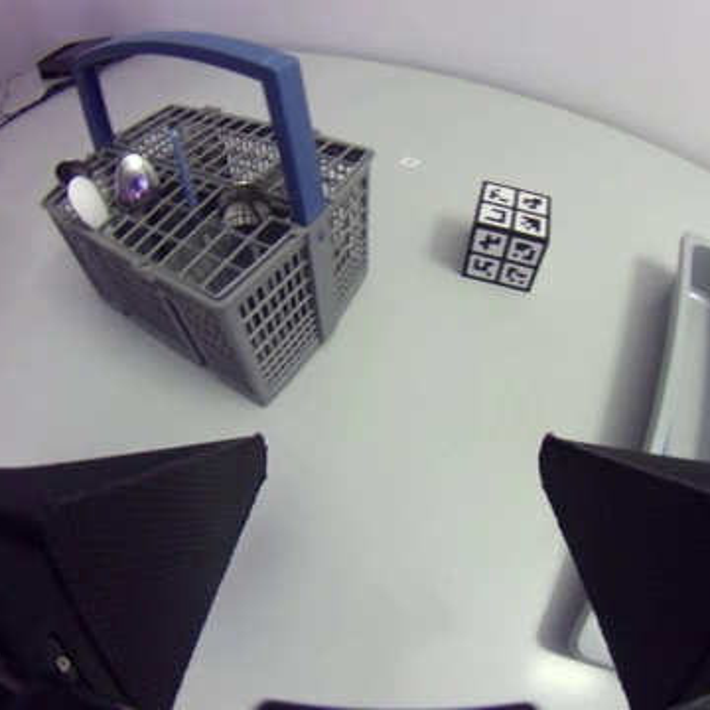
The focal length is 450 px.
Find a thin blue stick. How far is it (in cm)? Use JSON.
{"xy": [178, 148], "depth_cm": 18.6}
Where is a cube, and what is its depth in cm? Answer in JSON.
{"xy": [507, 249], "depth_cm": 33.8}
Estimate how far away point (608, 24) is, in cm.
46.6
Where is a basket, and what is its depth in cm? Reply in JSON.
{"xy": [235, 275], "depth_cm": 21.2}
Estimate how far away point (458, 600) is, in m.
0.231
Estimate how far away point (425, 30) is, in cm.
58.6
